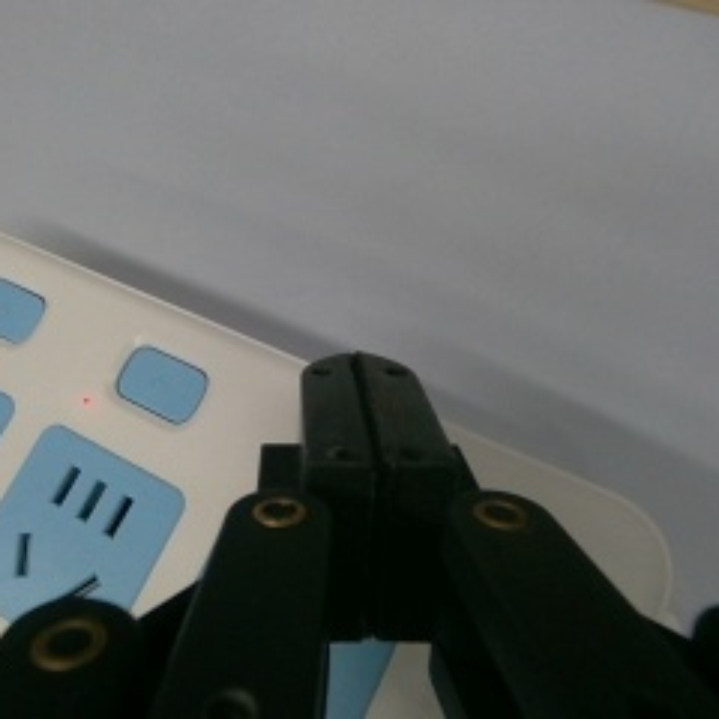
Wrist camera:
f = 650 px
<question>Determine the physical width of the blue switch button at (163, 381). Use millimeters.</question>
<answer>11mm</answer>
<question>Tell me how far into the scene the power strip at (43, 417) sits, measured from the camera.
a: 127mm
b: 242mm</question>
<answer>a</answer>
